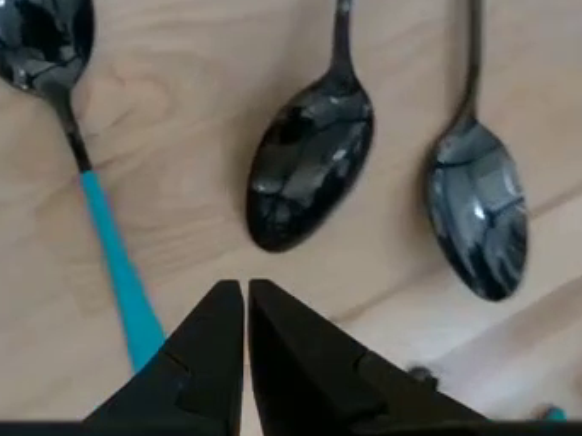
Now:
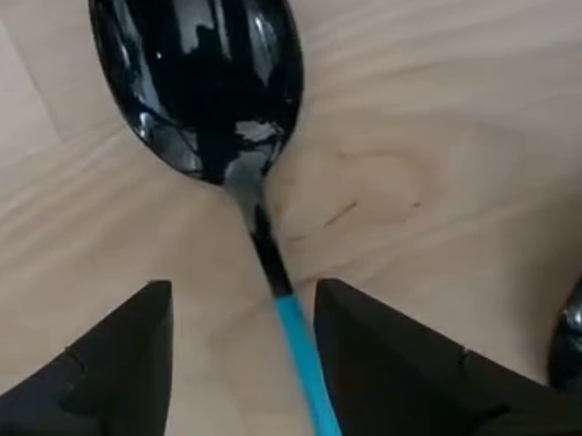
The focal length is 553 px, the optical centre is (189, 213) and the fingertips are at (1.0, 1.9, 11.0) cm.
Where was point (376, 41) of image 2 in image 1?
[140, 5]
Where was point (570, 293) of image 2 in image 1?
[251, 169]
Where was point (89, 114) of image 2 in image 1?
out of view
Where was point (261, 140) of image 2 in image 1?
[72, 59]
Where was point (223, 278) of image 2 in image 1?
[45, 165]
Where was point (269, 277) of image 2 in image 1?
[78, 163]
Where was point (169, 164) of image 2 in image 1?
[5, 80]
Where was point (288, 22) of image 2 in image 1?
out of view
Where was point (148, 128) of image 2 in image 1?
out of view
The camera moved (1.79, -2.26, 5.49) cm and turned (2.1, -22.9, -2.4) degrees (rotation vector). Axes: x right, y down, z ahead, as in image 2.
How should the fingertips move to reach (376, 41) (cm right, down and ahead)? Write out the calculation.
Same point in image 1: (140, 5)
Lens distortion: small
Without the rotation = (140, 5) rotated by (-2.1, 22.9, 2.4) degrees = (375, 21)
Disparity in y = 21 - 41 = -20 px
Pixels from centre = 21 - 213 = -192 px
Depth = (focal length * move down - pixels from centre * move ahead) / disparity = (553 * (-2.26) - (-192) * 5.49) / (-20) = (-1249.78 - (-1054.08)) / (-20) = -195.7 / (-20) = 9.8 cm
Right of the camera = (x - centre x) * depth / focal length = (376 - 189) * 9.8 / 553 = 3.3 cm
Down from the camera = (y - centre y) * depth / focal length = (41 - 213) * 9.8 / 553 = -3.0 cm
Offset = (right, down, depth) - fingertips = (3.3, -3.0, 9.8) - (1.0, 1.9, 11.0) = (2.3, -4.9, -1.2) cm
Between the fingers? no
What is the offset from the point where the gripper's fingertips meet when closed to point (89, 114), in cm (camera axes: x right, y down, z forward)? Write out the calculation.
Same point in image 1: out of view, so can't triangulate
Depth by eye: about 11.2 cm
Right of the camera = (x - centre x) * depth / focal length = (89 - 189) * 11.2 / 553 = -2.0 cm
Down from the camera = (y - centre y) * depth / focal length = (114 - 213) * 11.2 / 553 = -2.0 cm
Offset = (right, down, depth) - fingertips = (-2.0, -2.0, 11.2) - (1.0, 1.9, 11.0) = (-3.0, -3.9, 0.2) cm
Between the fingers? no
